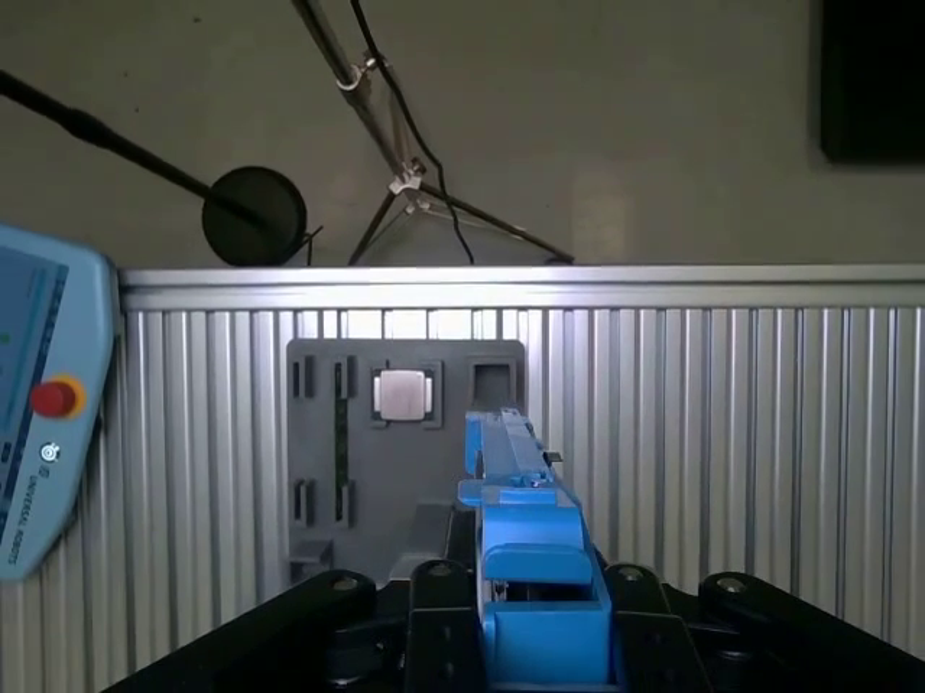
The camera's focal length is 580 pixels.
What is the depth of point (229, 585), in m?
0.504
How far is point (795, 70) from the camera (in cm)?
127.8
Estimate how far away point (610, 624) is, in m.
0.096
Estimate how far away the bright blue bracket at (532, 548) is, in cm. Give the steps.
True size ≈ 2.2 cm
Endpoints: (477, 558), (588, 539)
Size in the image = √((588 − 477)² + (558 − 539)²) = 113 px
Depth = focal length × true size / size in the image = 580 × 2.2 / 113 = 11.3 cm
